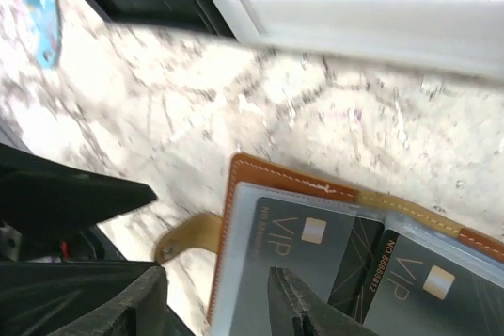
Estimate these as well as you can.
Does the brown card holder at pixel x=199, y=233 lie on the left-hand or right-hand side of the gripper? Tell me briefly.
Confirmed: left.
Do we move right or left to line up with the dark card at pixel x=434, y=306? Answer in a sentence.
I'm going with right.
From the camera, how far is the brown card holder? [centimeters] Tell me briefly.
Looks like 24.3 cm.
